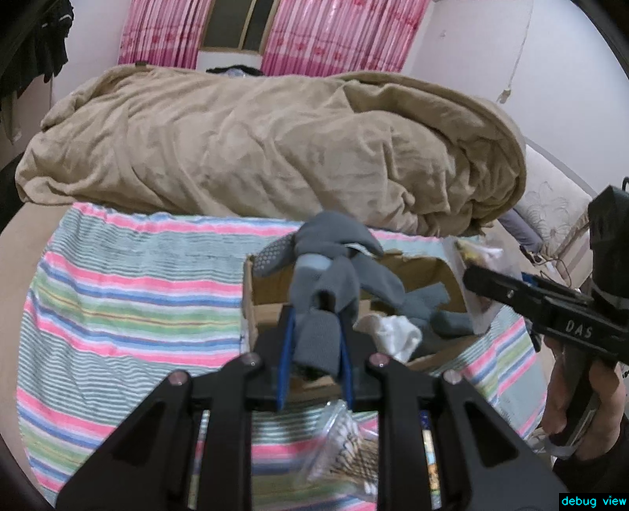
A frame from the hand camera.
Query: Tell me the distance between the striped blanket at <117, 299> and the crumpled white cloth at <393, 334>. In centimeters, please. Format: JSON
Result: {"estimate_cm": 27.5}
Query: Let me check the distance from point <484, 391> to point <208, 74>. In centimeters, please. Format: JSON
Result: {"estimate_cm": 89.7}
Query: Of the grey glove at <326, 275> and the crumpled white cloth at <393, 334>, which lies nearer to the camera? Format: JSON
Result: {"estimate": "grey glove"}
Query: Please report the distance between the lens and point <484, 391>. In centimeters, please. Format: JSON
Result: {"estimate_cm": 22.3}
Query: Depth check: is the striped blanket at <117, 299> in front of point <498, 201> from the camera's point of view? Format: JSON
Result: {"estimate": true}
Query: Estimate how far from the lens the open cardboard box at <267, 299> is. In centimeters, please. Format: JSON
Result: {"estimate_cm": 24.7}
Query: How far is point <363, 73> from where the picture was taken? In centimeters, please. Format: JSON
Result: {"estimate_cm": 43.4}
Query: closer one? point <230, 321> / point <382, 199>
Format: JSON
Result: {"estimate": "point <230, 321>"}
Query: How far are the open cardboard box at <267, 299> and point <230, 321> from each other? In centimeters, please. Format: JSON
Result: {"estimate_cm": 4.8}
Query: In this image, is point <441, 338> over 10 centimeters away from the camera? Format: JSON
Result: {"estimate": true}
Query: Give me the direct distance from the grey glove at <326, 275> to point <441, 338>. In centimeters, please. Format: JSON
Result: {"estimate_cm": 19.9}
